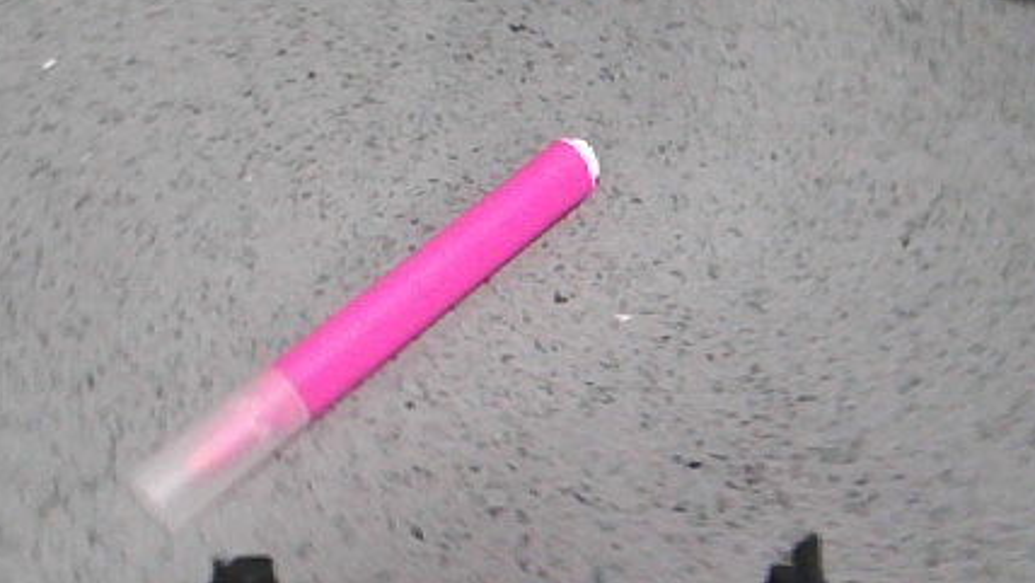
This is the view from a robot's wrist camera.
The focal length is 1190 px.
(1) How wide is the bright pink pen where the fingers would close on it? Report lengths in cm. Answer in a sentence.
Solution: The bright pink pen is approximately 1.4 cm in width.
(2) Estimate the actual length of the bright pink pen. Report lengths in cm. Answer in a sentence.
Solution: Lengthwise, the bright pink pen comes in at around 12.8 cm.
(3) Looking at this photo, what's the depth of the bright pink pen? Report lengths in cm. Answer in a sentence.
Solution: The distance between the lens and the bright pink pen is 26.6 cm.
